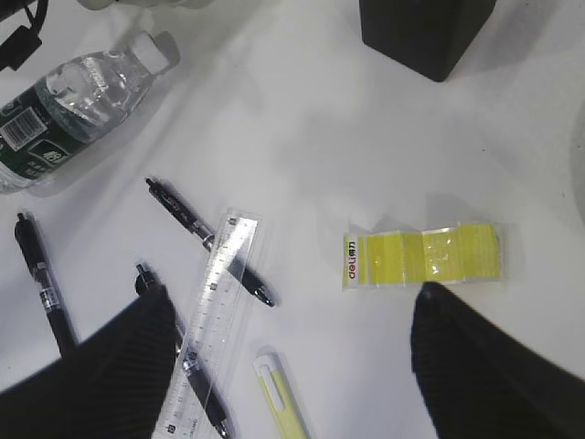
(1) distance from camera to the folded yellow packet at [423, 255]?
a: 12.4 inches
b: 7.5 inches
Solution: a
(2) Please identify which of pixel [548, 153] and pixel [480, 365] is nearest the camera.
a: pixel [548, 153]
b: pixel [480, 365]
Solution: b
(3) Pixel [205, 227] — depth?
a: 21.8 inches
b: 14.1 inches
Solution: b
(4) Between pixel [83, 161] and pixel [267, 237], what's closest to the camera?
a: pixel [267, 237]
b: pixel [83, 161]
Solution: a
